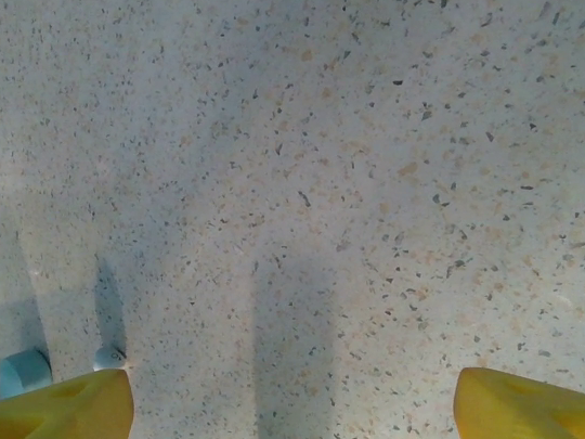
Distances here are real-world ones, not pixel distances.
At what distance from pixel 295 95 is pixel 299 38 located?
0.072 ft

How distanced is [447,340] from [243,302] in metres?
0.096

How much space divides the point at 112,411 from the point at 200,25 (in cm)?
16.9

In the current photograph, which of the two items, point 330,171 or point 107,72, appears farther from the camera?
point 107,72

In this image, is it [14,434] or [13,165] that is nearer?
[14,434]

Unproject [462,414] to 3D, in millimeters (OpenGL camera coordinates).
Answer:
(37, -42, -90)

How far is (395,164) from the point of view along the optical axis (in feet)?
0.516

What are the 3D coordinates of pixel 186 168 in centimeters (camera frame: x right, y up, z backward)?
(-5.3, 2.5, -21.3)

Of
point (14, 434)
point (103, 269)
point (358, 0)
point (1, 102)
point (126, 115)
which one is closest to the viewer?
point (14, 434)

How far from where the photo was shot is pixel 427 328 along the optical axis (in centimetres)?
16.0

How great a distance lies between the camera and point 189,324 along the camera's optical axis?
0.230 metres

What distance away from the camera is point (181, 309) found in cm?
23.2

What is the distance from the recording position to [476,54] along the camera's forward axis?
0.138 m

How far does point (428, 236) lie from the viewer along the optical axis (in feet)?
0.508

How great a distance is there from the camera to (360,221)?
0.552 ft

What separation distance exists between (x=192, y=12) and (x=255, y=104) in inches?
2.17

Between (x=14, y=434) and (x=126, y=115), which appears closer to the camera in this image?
(x=14, y=434)

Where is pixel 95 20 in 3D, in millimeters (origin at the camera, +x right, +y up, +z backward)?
(-107, 109, -232)

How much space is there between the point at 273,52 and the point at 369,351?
0.427 feet

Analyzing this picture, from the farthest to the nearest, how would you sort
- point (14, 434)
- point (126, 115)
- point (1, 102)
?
point (1, 102) → point (126, 115) → point (14, 434)

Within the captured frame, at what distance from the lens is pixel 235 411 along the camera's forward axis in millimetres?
222

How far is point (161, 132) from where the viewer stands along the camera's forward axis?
8.59 inches

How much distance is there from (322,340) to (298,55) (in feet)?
0.395
